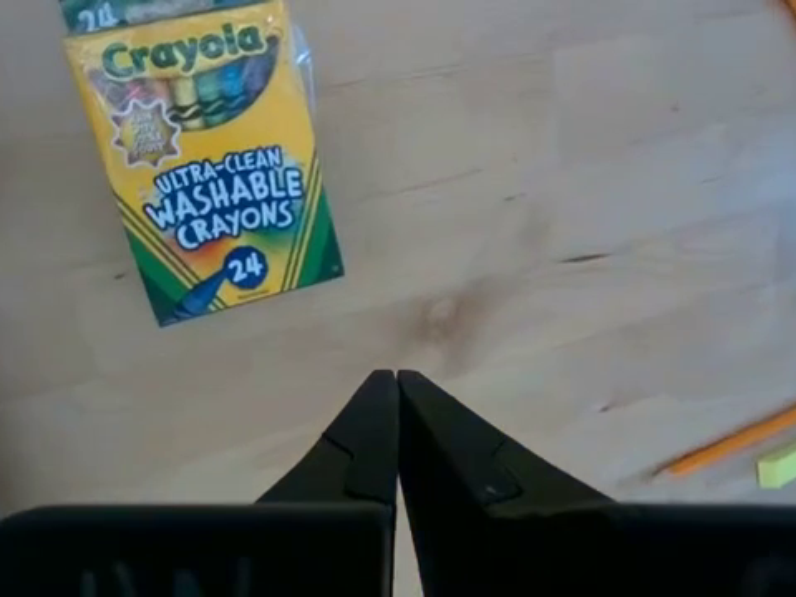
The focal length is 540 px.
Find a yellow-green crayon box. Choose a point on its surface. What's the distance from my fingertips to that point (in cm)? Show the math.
Where the fingertips would meet: pixel (386, 397), depth ≈ 11.0 cm
Yellow-green crayon box: pixel (189, 80), depth ≈ 16.9 cm
Forward = object depth − fingertip depth = 16.9 − 11.0 = 5.9 cm
Right of the fingertips ≈ -5.7 cm
Down from the fingertips ≈ -9.0 cm
Total distance = √(forward² + right² + down²) = √(5.9² + (-5.7)² + (-9.0)²) = 12.2 cm
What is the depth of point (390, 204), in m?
0.23
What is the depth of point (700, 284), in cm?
28.6
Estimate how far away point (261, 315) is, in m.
0.23
